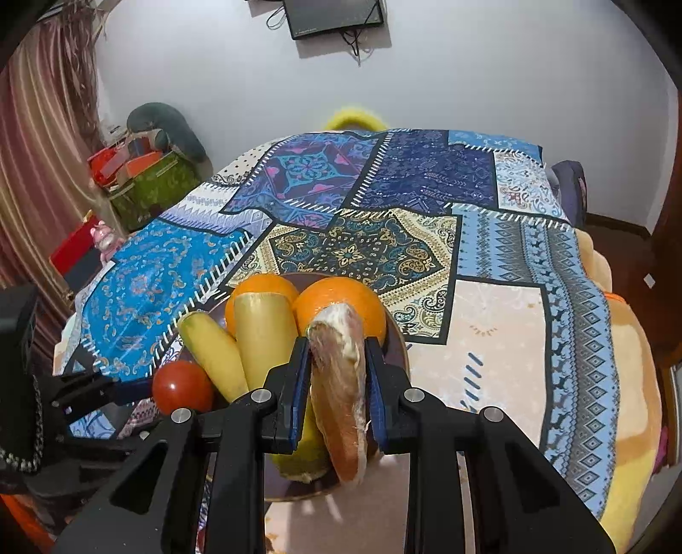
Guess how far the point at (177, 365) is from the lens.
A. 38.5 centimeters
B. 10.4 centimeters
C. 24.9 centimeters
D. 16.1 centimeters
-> D
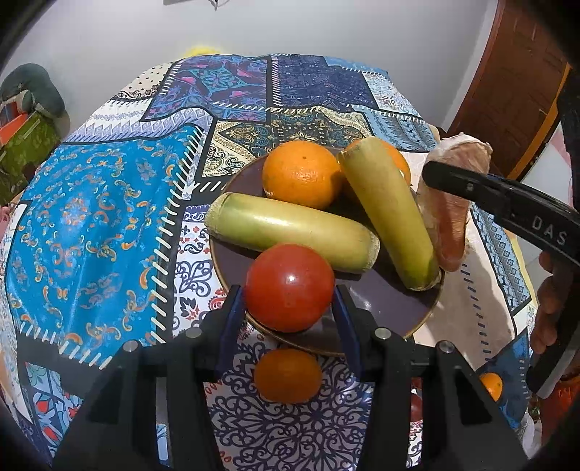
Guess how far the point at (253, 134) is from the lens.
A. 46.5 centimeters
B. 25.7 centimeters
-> B
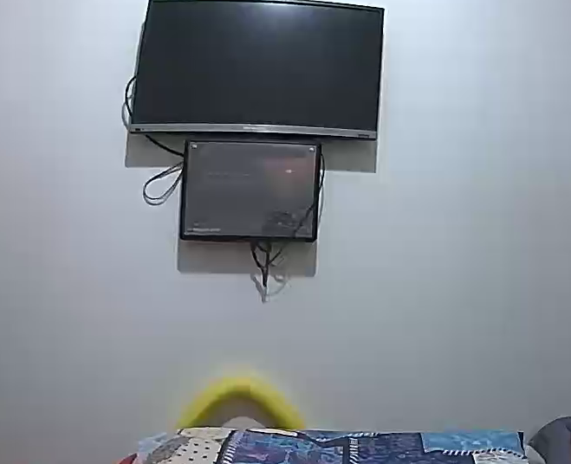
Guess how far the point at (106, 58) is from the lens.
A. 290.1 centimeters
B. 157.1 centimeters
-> B
